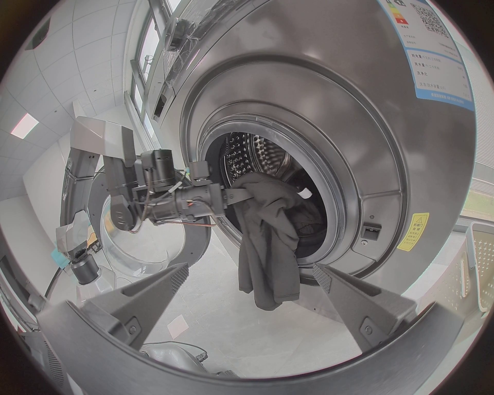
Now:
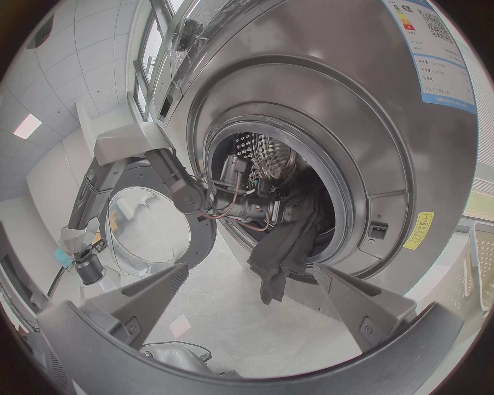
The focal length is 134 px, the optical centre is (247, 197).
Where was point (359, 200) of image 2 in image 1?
[351, 201]
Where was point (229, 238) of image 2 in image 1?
[224, 238]
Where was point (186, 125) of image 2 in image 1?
[179, 125]
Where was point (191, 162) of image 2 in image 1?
[185, 162]
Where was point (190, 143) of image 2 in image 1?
[183, 142]
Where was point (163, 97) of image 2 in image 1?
[157, 96]
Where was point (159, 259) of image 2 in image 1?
[154, 259]
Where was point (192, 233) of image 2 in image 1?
[187, 233]
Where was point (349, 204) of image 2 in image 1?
[340, 204]
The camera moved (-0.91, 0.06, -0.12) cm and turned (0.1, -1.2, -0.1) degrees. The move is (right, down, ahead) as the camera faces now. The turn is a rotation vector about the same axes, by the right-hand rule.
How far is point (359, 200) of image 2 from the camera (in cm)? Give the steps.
In image 1: (351, 201)
Lens distortion: too large to triangulate
Depth ≈ 12.1 cm
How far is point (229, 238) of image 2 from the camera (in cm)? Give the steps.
In image 1: (224, 238)
Lens distortion: small
With the camera's turn undone = (224, 238) rotated by (-0.1, 1.2, 0.1) degrees = (227, 238)
Shift in x = 227 - 229 = -2 px, too small to triangulate
Depth ≈ 49.7 cm
